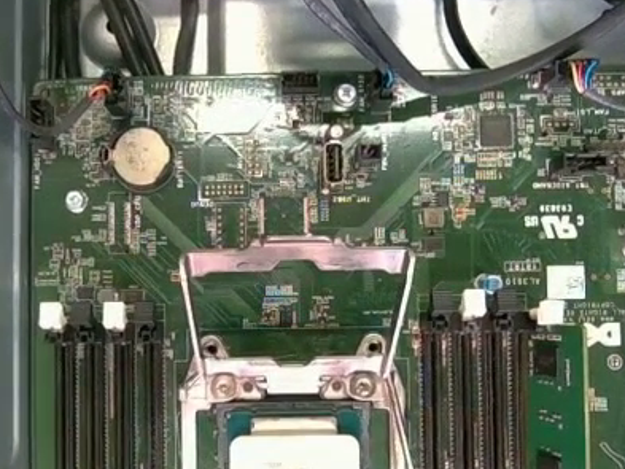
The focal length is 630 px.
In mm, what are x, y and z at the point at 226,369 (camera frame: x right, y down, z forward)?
(-29, 45, 206)

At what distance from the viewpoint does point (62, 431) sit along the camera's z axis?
202 millimetres

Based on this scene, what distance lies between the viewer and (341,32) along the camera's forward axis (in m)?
0.178

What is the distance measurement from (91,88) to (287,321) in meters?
0.100

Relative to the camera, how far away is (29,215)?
0.701 ft

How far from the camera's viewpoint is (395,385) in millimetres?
209

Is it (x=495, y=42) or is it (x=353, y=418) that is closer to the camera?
(x=353, y=418)

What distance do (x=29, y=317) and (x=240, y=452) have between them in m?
0.087

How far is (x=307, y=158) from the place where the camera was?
0.223m

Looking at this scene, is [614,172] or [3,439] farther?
[614,172]

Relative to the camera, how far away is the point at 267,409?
206mm

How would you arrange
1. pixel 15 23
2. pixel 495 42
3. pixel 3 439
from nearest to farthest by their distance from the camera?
pixel 3 439, pixel 15 23, pixel 495 42

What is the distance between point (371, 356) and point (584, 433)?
67 mm

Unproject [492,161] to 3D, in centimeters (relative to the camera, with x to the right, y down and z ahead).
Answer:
(6.2, -2.5, 22.8)

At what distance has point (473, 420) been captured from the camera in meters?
0.211

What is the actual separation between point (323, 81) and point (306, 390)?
10.7cm

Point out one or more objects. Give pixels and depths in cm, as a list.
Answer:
- cpu cover [298,258]: 21.2 cm

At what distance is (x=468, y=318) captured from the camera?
20.5cm
